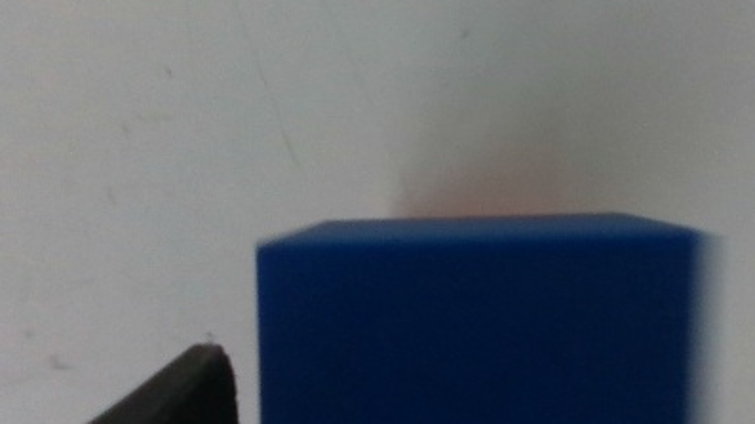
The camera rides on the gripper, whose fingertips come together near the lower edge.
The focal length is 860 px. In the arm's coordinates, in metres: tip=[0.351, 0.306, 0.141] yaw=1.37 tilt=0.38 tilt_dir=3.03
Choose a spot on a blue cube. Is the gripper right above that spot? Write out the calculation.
Blue cube: pixel (482, 373)
Spot straight below the gripper: (492, 383)
Offset right in the picture ≈ -0.001 m
Offset up in the picture ≈ 0.002 m
Picture right, in the arm's axes = (cos(yaw), sin(yaw)) = (cos(1.37), sin(1.37)) = (0.199, 0.980)
Picture up, in the arm's axes = (-sin(yaw), cos(yaw)) = (-0.980, 0.199)
Move = offset right × picture right + offset up × picture up = -0.001 × (0.199, 0.980) + 0.002 × (-0.980, 0.199) = (-0.002, -0.001) m
Target = tip + move = (0.351, 0.306) + (-0.002, -0.001) = (0.349, 0.305) m
Distance to move = √((-0.002)² + (-0.001)²) = 0.002 m
Lined up (within 0.02 m)? 0.002 < 0.02, so yes
